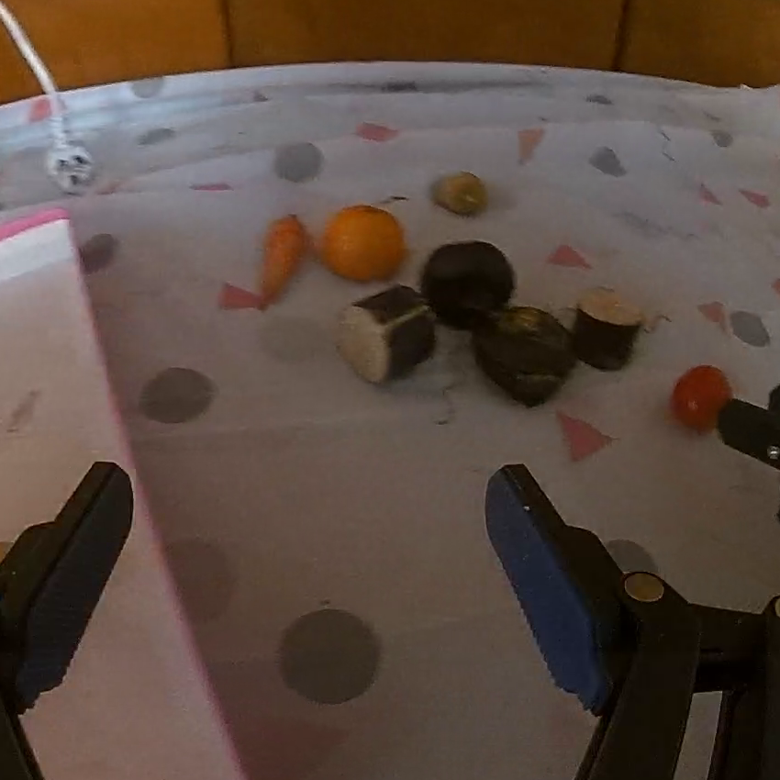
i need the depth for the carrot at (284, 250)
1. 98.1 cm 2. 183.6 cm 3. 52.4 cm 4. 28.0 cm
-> 4
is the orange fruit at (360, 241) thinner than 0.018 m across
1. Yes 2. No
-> 2
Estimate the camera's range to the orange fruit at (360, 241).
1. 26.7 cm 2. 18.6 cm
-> 1
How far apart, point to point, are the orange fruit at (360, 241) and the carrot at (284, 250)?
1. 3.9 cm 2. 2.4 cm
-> 1
